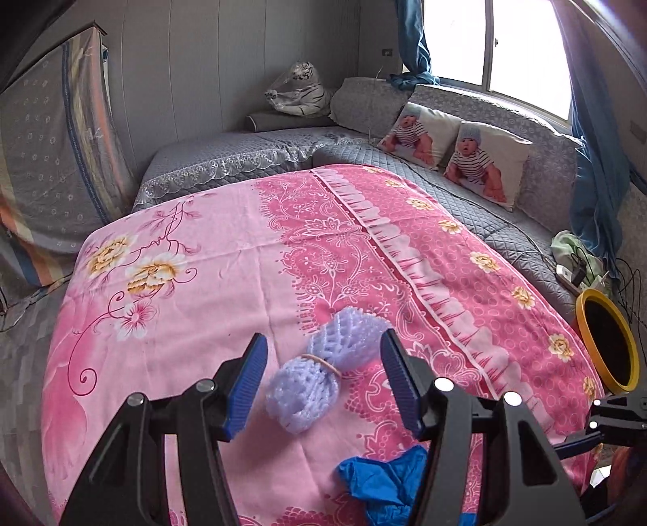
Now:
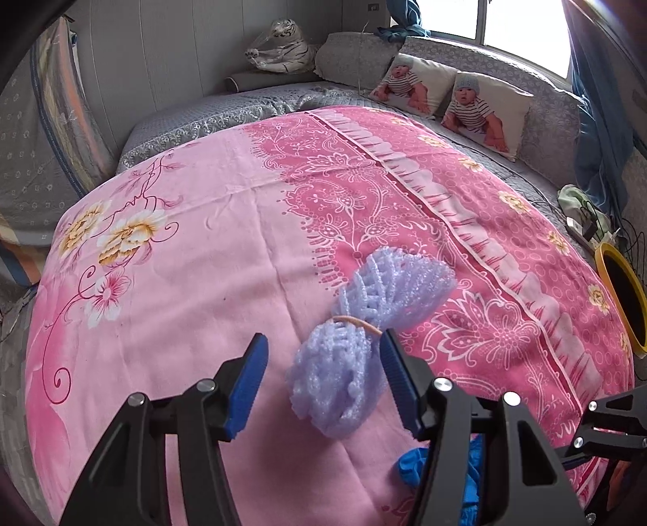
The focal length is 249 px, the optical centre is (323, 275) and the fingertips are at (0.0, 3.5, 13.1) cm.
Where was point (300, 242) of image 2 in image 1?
[290, 297]
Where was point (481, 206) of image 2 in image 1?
[449, 268]
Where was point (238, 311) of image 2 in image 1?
[238, 344]
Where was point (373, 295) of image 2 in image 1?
[332, 342]
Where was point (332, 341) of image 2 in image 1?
[293, 368]
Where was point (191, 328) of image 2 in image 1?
[202, 353]
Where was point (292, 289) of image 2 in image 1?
[279, 332]
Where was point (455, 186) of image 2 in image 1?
[429, 250]
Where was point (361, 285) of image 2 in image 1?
[324, 335]
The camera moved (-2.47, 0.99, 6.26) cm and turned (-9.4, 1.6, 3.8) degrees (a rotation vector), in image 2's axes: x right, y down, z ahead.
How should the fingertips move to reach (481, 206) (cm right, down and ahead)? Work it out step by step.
In image 1: (449, 268)
Lens distortion: too large to triangulate
Depth by eye ≈ 23.6 cm
Right of the camera ≈ 18.0 cm
Down from the camera ≈ -7.8 cm
From the fingertips = (right, down, depth) - fingertips = (18.0, -7.8, 23.6) - (0.0, 3.5, 13.1) = (18.0, -11.3, 10.5) cm
Would the fingertips close on that exact spot? no
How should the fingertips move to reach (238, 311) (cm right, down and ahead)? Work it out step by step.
In image 1: (238, 344)
Lens distortion: small
Corrected for the turn = (238, 344) rotated by (9.4, -1.6, -3.8) degrees = (236, 308)
Disparity in y = 308 - 311 = -3 px, too small to triangulate
Depth by eye ≈ 16.2 cm
Right of the camera ≈ -5.8 cm
Down from the camera ≈ 2.5 cm
From the fingertips = (right, down, depth) - fingertips = (-5.8, 2.5, 16.2) - (0.0, 3.5, 13.1) = (-5.8, -1.0, 3.1) cm
Would the fingertips close on that exact spot? no
